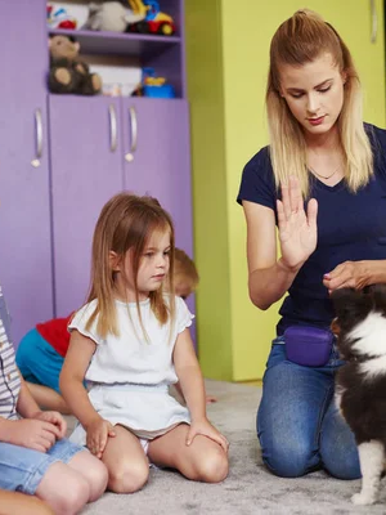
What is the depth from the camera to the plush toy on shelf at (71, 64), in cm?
403.9
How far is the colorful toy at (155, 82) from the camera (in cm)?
431.6
